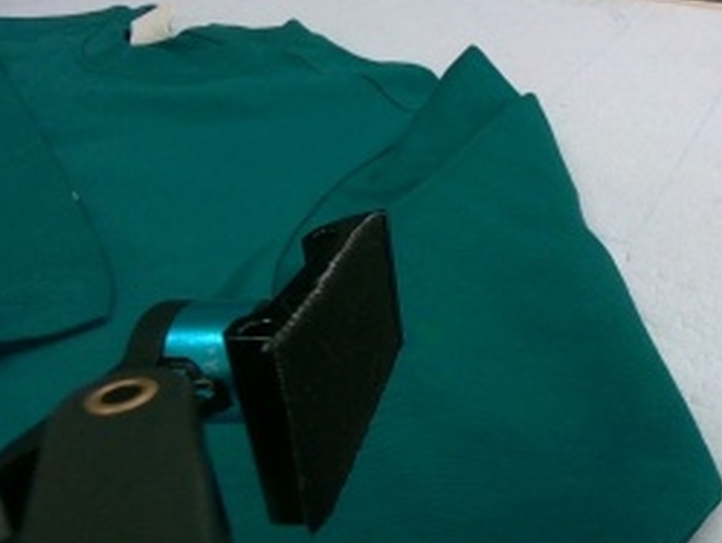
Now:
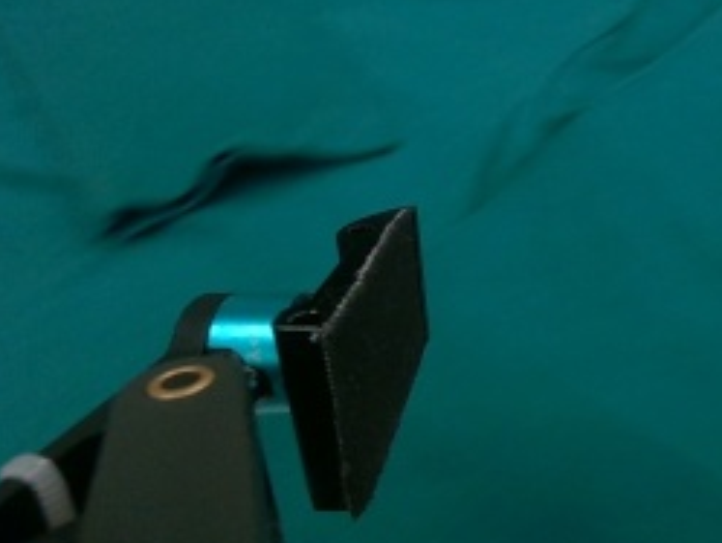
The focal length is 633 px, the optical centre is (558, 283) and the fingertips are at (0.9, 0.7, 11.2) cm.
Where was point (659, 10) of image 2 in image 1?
[428, 130]
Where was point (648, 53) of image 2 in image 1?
[415, 176]
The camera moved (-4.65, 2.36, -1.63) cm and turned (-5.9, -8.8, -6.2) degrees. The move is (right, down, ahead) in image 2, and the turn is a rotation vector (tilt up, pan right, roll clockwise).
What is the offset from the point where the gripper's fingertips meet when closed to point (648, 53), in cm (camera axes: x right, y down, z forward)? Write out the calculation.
In image 1: (415, 176)
Lens distortion: small
Corrected for the turn = (415, 176) rotated by (5.9, 8.8, 6.2) degrees = (528, 101)
Disparity in x = 528 − 648 = -120 px
Pixels from centre = 528 − 558 = -30 px
Depth = (focal length × move right − pixels from centre × move ahead) / disparity = (633 × (-4.65) − (-30) × (-1.63)) / (-120) = (-2943.45 − 48.9) / (-120) = -2992.35 / (-120) = 24.9 cm
Right of the camera = (x − centre x) × depth / focal length = (648 − 558) × 24.9 / 633 = 3.5 cm
Down from the camera = (y − centre y) × depth / focal length = (53 − 283) × 24.9 / 633 = -9.0 cm
From the fingertips = (right, down, depth) − fingertips = (3.5, -9.0, 24.9) − (0.9, 0.7, 11.2) = (2.6, -9.7, 13.7) cm
Between the fingers? no
